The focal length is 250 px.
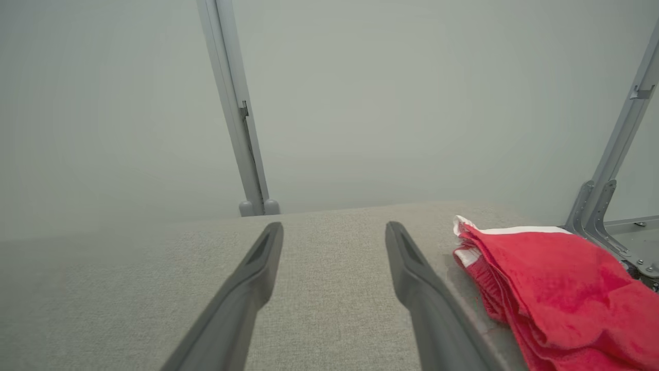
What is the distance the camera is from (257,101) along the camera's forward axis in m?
0.600

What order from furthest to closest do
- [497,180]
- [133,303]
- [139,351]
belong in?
[497,180], [133,303], [139,351]

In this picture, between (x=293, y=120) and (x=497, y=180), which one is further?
(x=497, y=180)

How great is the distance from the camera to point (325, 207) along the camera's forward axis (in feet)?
2.442

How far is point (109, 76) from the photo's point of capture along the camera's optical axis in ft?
1.823

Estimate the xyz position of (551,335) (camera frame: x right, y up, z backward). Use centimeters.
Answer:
(13.8, -8.0, -15.2)

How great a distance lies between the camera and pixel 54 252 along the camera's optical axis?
345 millimetres

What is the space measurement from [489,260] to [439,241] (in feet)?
0.369

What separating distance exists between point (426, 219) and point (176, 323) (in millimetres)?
319

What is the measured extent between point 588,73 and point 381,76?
51.0cm

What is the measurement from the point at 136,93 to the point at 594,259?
2.738 feet

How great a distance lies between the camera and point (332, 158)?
2.207 ft

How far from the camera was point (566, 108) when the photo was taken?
24.59 inches

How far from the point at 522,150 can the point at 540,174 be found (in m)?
0.110

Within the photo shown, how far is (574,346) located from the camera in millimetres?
149

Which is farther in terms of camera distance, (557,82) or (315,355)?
(557,82)

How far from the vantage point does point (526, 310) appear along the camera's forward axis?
16.4 cm

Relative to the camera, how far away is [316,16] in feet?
1.705

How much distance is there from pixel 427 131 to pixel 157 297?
643 mm

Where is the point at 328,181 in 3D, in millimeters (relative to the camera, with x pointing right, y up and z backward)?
(-3, 70, -705)

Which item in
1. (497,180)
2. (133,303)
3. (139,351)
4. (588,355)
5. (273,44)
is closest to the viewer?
(588,355)

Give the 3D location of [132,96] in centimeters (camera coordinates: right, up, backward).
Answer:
(-46.0, 25.6, -58.0)

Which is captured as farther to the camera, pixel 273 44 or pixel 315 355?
pixel 273 44
